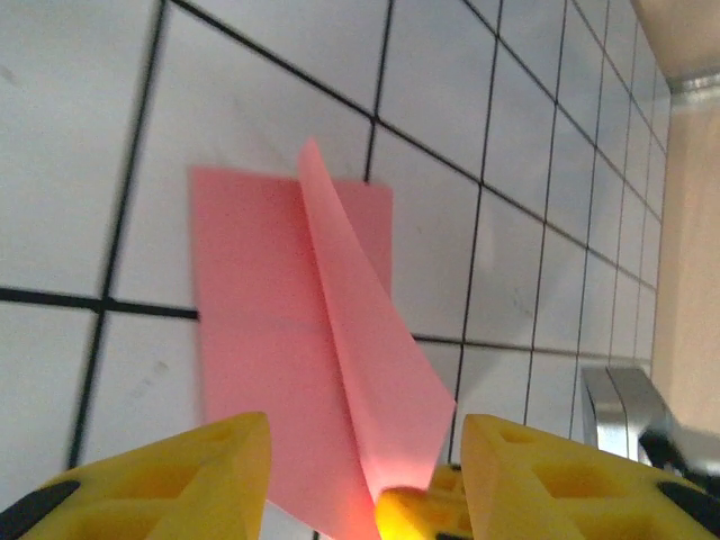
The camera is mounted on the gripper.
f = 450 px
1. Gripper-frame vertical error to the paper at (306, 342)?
Down 3.6 centimeters
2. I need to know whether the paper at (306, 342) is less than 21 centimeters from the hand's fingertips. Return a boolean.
True
